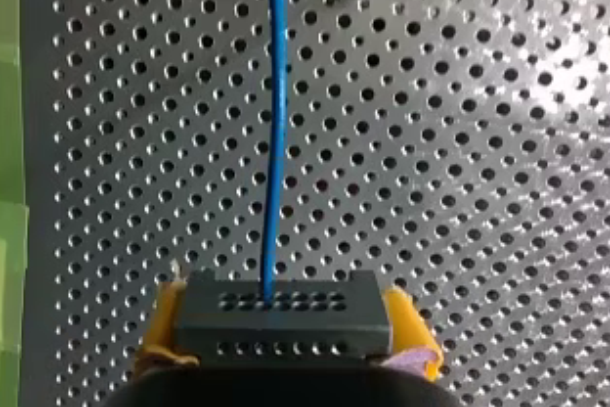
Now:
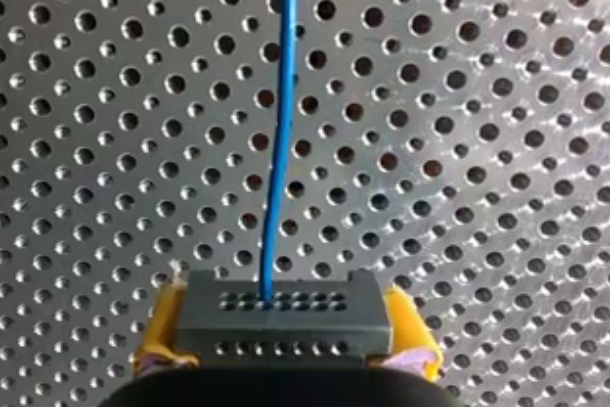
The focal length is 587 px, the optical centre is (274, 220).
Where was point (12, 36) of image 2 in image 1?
[146, 208]
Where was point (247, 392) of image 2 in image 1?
on the gripper
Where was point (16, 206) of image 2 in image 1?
[140, 317]
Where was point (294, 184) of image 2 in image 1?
hidden
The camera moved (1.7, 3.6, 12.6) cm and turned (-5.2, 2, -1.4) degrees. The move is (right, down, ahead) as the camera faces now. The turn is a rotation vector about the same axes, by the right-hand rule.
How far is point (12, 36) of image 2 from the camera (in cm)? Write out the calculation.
Same point in image 1: (146, 208)
Lens distortion: small
Corrected for the turn = (146, 208) rotated by (5.2, -2, 1.4) degrees = (124, 151)
Shift in y = 151 - 36 = 115 px
Pixels from centre = 151 - 220 = -69 px
Depth = (focal length * move down - pixels from centre * move ahead) / shift = (587 * 3.6 - (-69) * 12.6) / 115 = (2113.2 - (-869.4)) / 115 = 2982.6 / 115 = 25.9 cm
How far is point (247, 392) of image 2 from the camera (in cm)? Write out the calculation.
Same point in image 1: it moves with the camera, so can't triangulate
Depth ≈ 8.0 cm
